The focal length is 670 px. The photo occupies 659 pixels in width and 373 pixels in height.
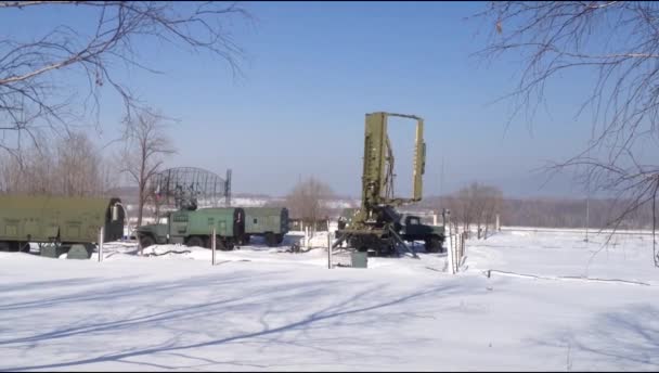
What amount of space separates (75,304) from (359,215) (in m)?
16.5

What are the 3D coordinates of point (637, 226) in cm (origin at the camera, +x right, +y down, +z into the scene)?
(275, 35, 595)

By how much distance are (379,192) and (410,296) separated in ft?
44.4

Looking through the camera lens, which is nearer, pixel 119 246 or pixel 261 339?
pixel 261 339

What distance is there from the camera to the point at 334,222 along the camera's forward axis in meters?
59.8

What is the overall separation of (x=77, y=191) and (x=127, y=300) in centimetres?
3464

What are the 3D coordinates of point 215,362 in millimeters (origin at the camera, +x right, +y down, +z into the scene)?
(-1126, 1734, 6566)

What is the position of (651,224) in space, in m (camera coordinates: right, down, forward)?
(2.78, 0.33, 5.75)

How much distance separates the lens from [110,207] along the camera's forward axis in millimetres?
24953

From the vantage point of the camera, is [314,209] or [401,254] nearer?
[401,254]

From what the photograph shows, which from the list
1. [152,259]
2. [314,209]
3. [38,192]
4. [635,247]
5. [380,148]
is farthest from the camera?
[314,209]

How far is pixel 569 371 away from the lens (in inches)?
243

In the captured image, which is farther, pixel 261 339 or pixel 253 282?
pixel 253 282

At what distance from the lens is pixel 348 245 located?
1075 inches

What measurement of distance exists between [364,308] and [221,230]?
64.6ft

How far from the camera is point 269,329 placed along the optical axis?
904 cm

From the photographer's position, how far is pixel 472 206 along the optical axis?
53.1 m

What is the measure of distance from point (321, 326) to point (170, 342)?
2204 mm

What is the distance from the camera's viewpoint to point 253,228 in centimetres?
3369

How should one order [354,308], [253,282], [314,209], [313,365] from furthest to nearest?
[314,209] > [253,282] > [354,308] > [313,365]

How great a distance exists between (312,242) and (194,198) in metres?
8.62

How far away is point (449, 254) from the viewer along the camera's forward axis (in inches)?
731

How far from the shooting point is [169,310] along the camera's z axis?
421 inches
